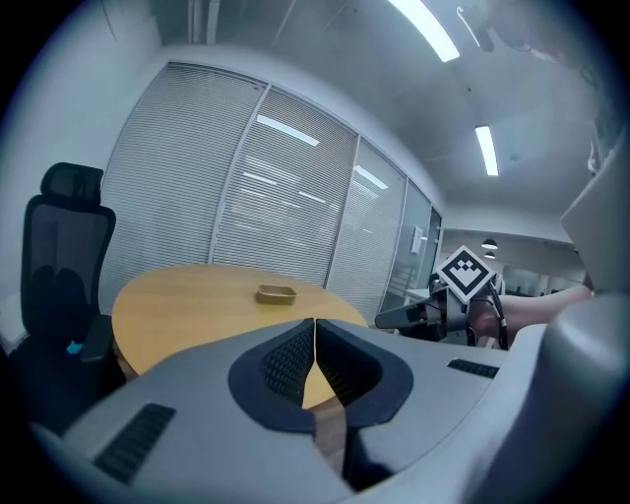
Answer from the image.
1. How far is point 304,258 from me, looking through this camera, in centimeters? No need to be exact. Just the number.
152
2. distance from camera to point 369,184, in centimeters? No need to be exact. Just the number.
184
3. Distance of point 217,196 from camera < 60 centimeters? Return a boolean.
false
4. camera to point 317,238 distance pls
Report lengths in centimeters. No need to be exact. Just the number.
156
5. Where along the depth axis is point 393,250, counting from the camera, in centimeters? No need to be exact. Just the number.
231
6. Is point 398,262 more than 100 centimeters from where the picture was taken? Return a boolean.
true
